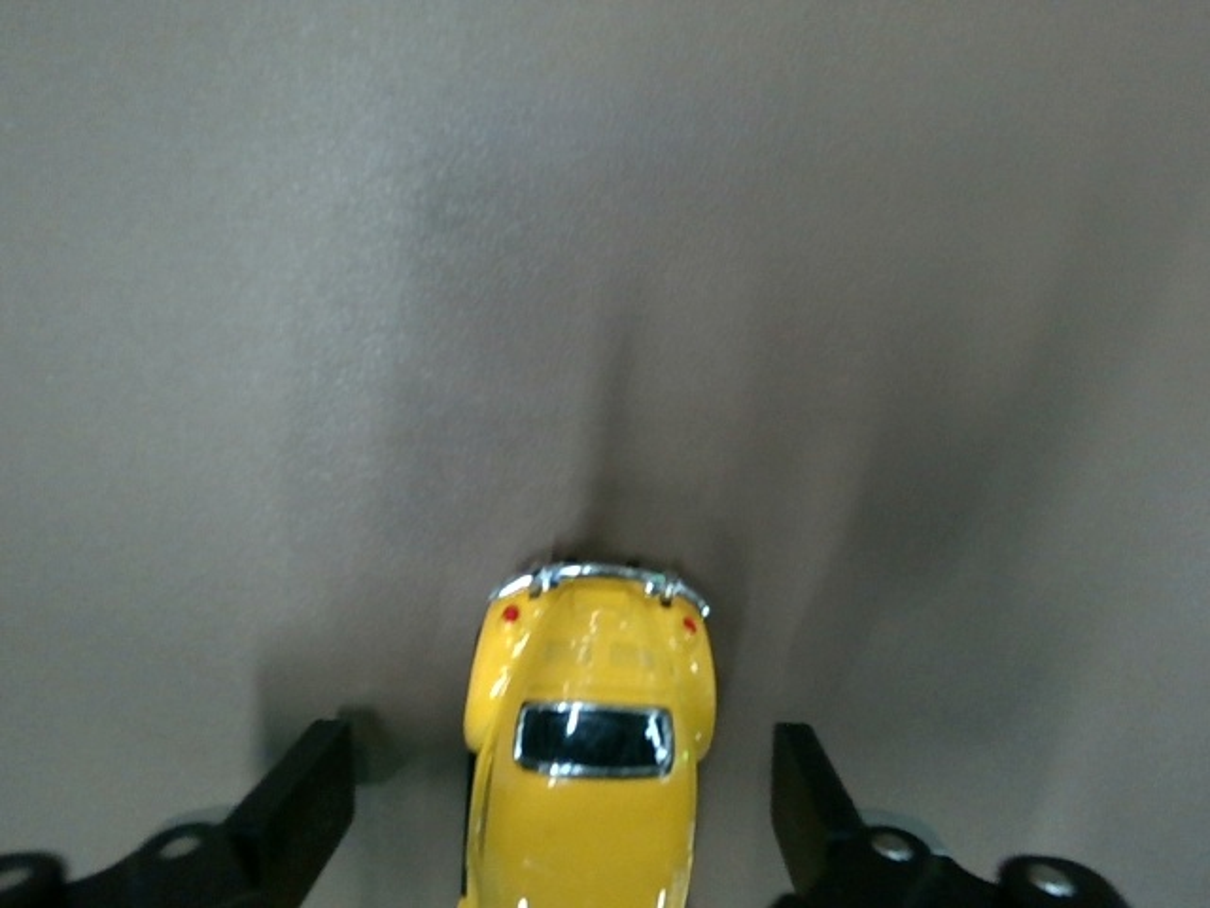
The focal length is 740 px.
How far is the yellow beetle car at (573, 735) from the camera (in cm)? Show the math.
Real size ≈ 4.4 cm
Opposite edges: (463, 733), (711, 738)
Apparent size = √((711 - 463)² + (738 - 733)²) = 248 px
Distance from the camera = focal length × real size / apparent size = 740 × 4.4 / 248 = 13.1 cm
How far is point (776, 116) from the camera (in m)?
0.131
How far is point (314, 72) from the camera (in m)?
0.125
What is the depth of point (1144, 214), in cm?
13.9
